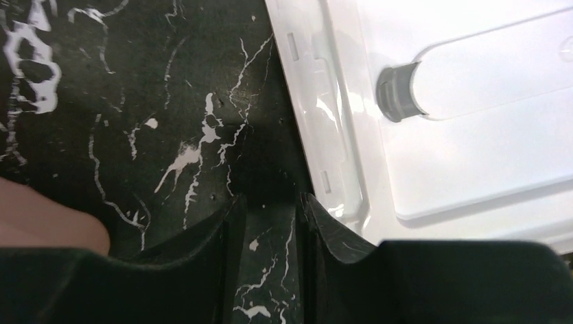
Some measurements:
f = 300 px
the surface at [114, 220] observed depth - 0.172 m
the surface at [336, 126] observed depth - 0.157 m
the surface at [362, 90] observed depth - 0.154 m
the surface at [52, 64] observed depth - 0.150 m
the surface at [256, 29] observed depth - 0.150 m
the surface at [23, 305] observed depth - 0.033 m
